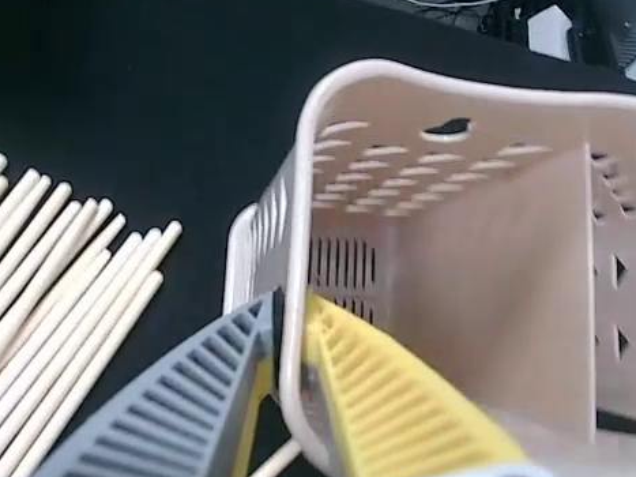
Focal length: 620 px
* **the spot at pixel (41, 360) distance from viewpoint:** 9.3 inches
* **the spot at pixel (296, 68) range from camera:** 12.9 inches
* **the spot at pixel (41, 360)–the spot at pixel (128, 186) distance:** 3.2 inches
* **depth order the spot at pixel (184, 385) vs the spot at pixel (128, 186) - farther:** The spot at pixel (128, 186)
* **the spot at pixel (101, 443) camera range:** 3.4 inches
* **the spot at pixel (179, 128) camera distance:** 11.6 inches
